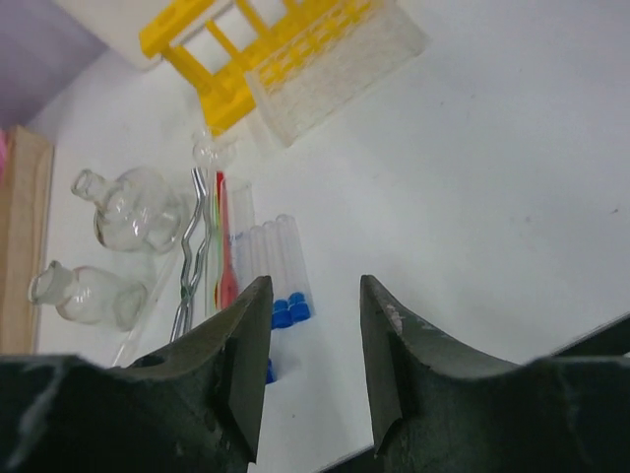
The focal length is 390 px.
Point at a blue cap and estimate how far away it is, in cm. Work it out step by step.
Position in the image: (281, 317)
Edge pixels: (282, 300), (282, 327)
Apparent size = 327 - 300 = 27 px
True size ≈ 1.8 cm
Depth = focal length × true size / apparent size = 390 × 1.8 / 27 = 26.0 cm
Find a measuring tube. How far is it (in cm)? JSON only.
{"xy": [298, 290], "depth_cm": 26.2}
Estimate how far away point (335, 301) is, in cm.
24.7
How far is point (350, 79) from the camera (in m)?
0.316
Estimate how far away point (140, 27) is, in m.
0.484
